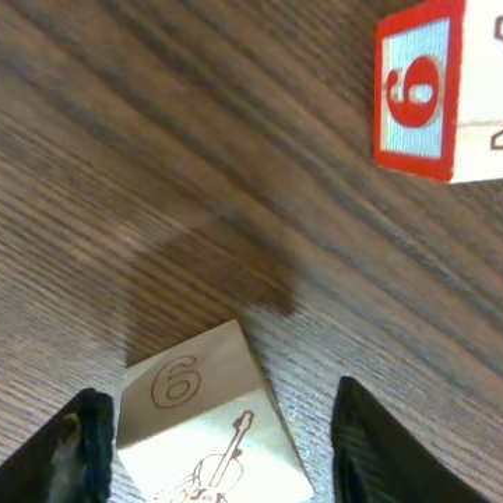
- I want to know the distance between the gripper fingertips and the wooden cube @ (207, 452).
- 0.9 centimeters.
